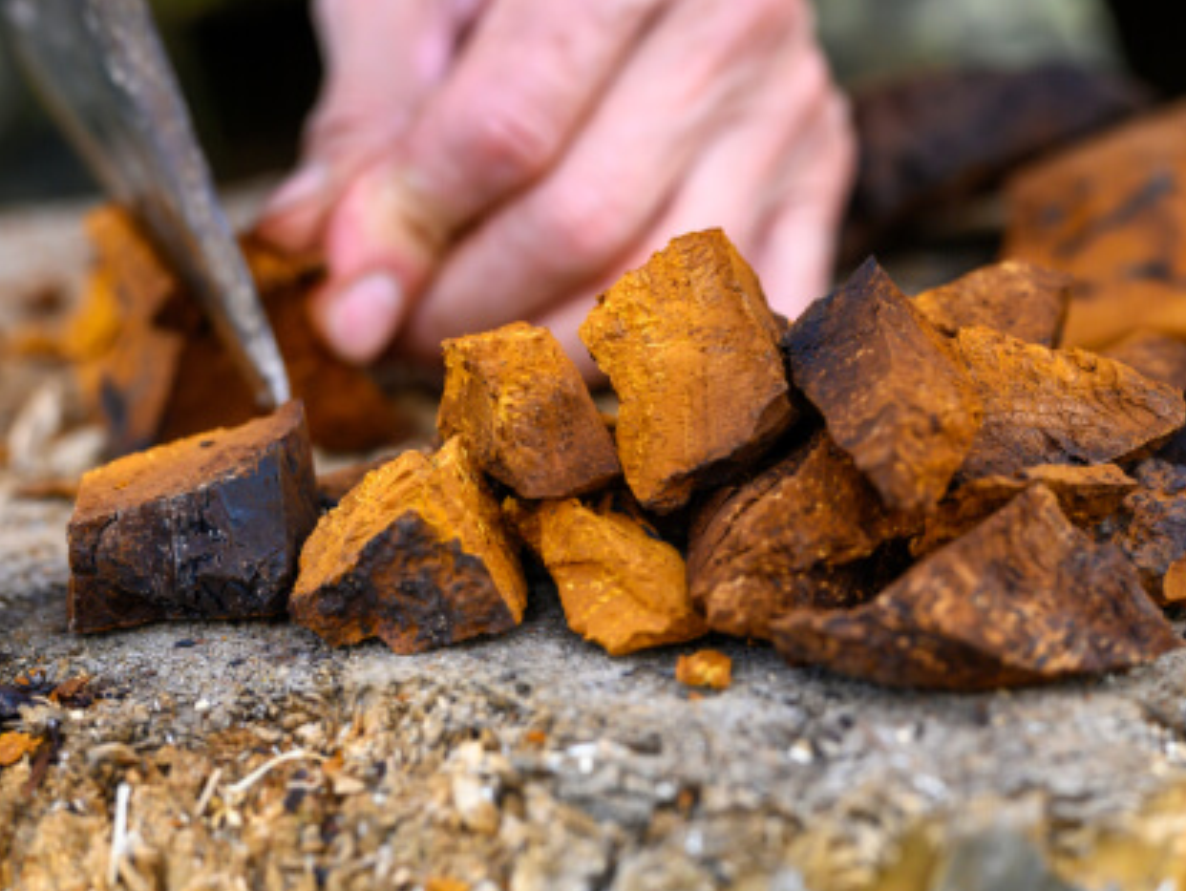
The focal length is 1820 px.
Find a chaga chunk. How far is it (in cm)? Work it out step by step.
Pixel: (995, 611)
Edge pixels: (774, 643), (1141, 588)
Apparent span = √((1141 − 774)² + (643 − 588)²) = 371 px
Actual span ≈ 5.1 cm
Depth = focal length × actual span / apparent span = 1820 × 5.1 / 371 = 25.0 cm
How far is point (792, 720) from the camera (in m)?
0.25
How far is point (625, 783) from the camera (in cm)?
24.5
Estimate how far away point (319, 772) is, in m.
0.26
